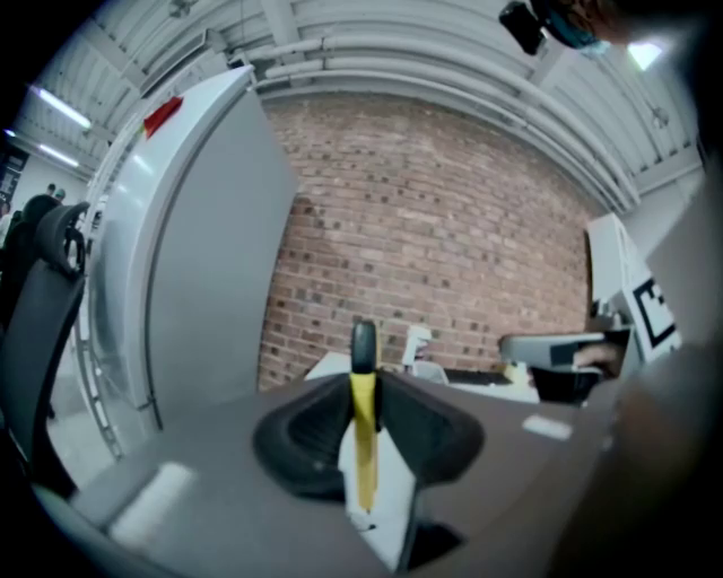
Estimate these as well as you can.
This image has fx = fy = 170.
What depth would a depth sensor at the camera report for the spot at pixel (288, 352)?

~71.7 cm.

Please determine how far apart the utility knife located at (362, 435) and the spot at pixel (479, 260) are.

~88.0 cm.

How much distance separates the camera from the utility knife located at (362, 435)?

~9.2 cm.

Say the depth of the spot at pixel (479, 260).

~72.3 cm.

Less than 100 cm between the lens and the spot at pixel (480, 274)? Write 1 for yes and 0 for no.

1

